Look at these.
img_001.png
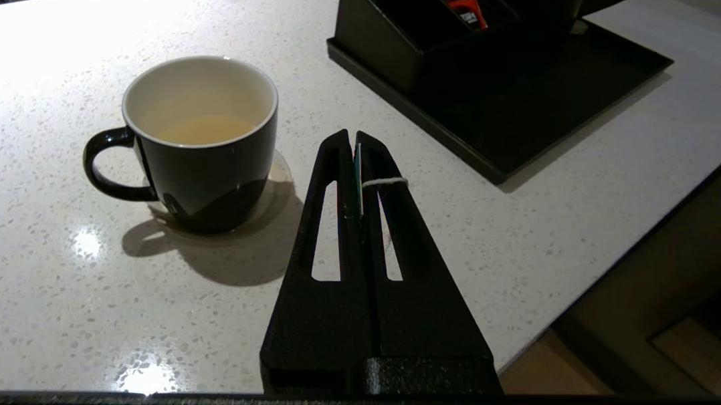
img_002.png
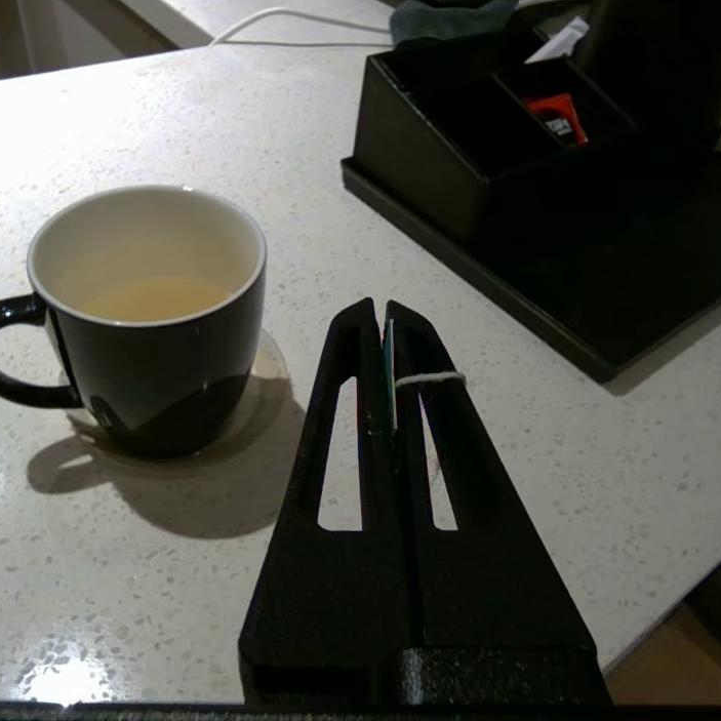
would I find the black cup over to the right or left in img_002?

Left.

